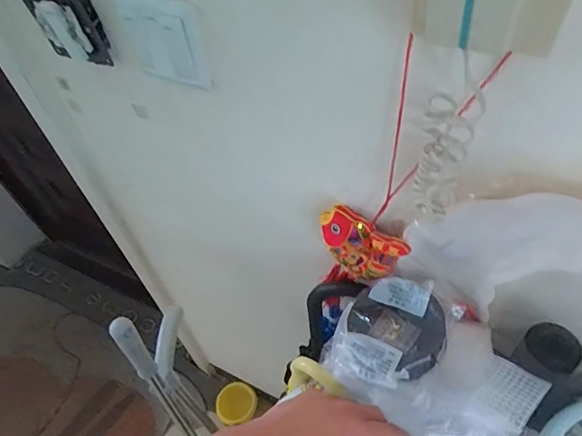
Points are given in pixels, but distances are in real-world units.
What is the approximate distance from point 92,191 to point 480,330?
629 mm

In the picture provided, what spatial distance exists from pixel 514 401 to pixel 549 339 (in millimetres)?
67

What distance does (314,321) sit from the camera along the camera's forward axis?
60.5 cm

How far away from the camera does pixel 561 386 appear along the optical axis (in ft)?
1.352

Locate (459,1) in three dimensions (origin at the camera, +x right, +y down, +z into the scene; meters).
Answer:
(0.087, -0.112, 0.234)

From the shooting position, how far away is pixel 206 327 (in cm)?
120.7

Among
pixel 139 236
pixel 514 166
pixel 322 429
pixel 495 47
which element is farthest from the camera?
pixel 139 236

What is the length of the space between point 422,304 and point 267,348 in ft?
2.992

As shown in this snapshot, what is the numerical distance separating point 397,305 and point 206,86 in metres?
0.296

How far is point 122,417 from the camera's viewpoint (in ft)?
4.592

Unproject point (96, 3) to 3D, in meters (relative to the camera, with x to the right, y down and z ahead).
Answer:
(-0.182, -0.201, 0.424)

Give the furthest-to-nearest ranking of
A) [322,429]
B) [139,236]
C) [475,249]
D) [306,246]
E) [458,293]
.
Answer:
[306,246] → [139,236] → [458,293] → [475,249] → [322,429]

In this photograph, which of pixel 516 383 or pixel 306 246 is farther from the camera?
pixel 306 246

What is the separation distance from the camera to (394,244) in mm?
451

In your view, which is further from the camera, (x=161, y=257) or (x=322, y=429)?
(x=161, y=257)

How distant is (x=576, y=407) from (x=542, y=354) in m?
0.063

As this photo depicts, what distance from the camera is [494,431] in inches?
15.12

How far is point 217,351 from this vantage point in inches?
49.83

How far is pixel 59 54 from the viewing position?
0.484m

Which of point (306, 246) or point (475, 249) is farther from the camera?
point (306, 246)

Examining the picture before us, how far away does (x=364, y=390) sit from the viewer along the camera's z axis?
46.4cm

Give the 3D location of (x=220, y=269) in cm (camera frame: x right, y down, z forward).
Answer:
(-17.2, 12.6, 110.0)
